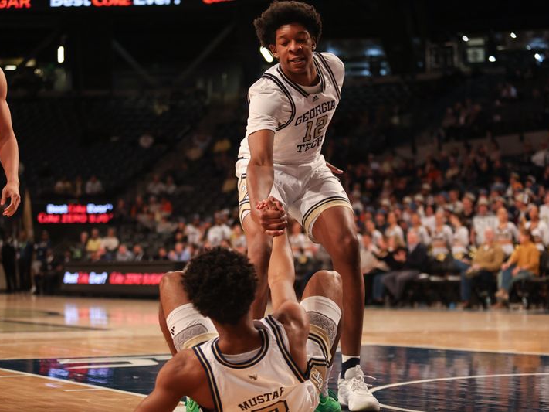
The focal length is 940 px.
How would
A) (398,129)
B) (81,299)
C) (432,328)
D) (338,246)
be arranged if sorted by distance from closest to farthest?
(338,246) < (432,328) < (81,299) < (398,129)

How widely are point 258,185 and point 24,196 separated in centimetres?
2258

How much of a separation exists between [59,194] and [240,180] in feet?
73.0

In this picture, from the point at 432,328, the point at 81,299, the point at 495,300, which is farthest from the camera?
the point at 81,299

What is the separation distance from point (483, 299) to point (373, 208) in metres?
4.80

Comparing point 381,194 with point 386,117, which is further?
point 386,117

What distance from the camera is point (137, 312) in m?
14.9

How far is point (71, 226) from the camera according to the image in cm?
2676

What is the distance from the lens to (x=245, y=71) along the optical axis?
2942 cm

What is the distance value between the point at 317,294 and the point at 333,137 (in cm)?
2258

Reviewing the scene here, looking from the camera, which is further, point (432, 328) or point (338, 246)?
point (432, 328)

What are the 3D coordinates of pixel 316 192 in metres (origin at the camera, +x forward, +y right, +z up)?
(5.45, 0.24, 0.08)

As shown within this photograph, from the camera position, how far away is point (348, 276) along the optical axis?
5.27 meters

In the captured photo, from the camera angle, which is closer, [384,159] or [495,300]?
[495,300]

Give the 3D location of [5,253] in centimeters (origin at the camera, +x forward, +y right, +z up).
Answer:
(2473, -709, -124)

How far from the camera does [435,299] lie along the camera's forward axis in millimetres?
16082

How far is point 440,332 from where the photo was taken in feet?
34.7

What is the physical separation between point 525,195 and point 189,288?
1407 cm

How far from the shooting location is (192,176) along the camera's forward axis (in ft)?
89.6

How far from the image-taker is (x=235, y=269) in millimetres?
3178

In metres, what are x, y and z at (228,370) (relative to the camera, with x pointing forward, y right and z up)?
(3.20, -0.16, -0.56)

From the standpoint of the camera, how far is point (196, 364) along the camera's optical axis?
3175 millimetres

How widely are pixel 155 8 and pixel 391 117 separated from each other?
7.57 metres
